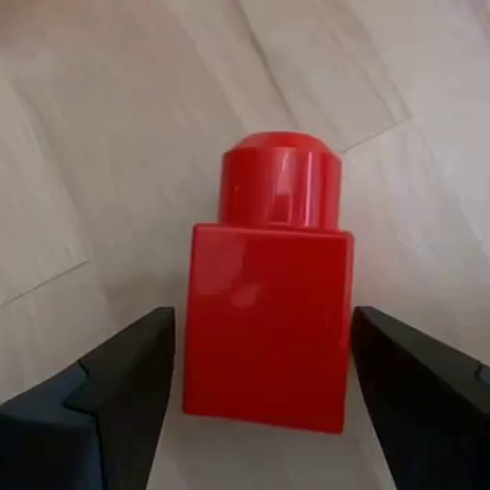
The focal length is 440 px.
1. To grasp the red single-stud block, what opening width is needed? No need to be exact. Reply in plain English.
The estimated width of the red single-stud block is 1 in.
